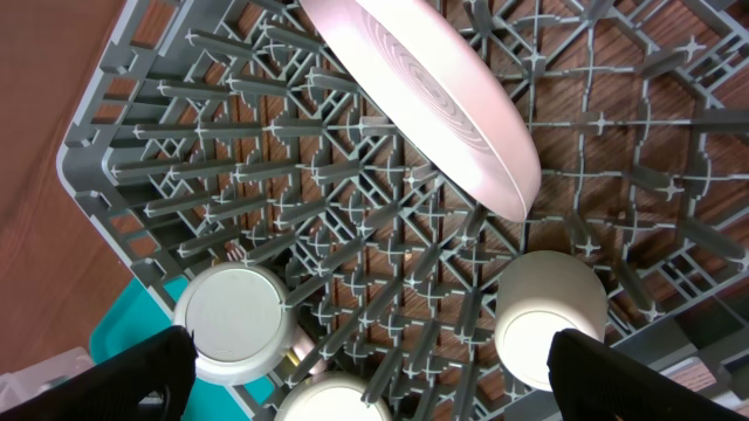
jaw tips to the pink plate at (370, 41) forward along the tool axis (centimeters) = 22
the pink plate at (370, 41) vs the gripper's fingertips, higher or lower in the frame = higher
